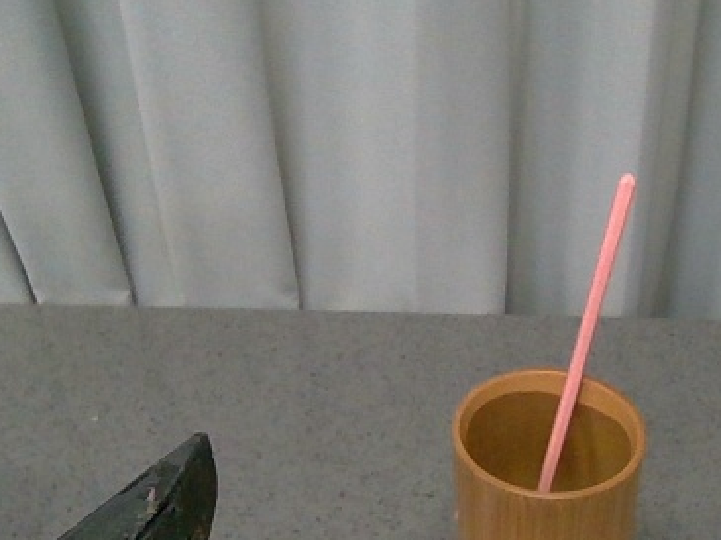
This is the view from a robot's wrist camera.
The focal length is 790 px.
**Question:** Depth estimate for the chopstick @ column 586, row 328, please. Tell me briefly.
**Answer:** Around 34.7 cm.

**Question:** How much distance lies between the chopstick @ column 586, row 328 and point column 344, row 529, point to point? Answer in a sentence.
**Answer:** They're about 19.8 cm apart.

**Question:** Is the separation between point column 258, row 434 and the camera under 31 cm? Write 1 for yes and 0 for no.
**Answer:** 0

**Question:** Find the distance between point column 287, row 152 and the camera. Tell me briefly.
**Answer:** Roughly 62.2 cm.

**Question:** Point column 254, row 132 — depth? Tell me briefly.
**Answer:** 58.8 cm from the camera.

